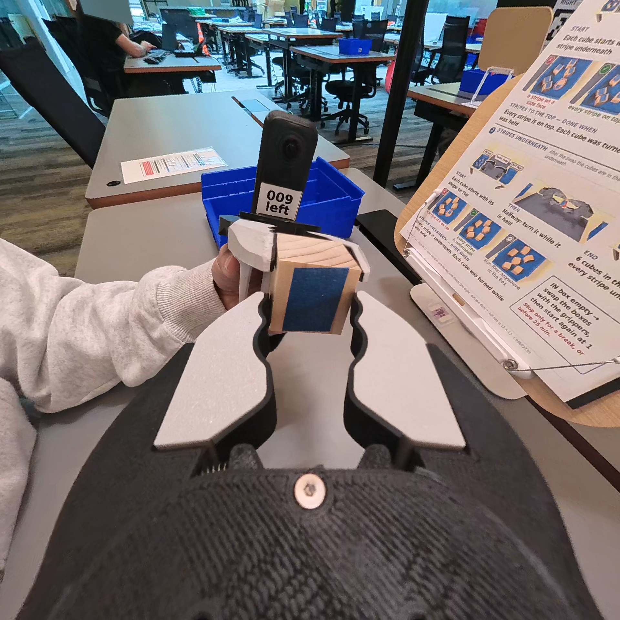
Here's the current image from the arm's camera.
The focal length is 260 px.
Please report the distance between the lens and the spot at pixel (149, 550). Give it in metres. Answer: 0.043 m
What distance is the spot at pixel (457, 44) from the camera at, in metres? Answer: 3.266 m
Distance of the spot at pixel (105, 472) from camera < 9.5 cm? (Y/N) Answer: Y
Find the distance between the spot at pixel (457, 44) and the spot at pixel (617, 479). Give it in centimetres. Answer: 485.8 cm
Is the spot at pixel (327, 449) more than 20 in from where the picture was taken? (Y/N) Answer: N
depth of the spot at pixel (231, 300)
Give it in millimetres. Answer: 258 mm
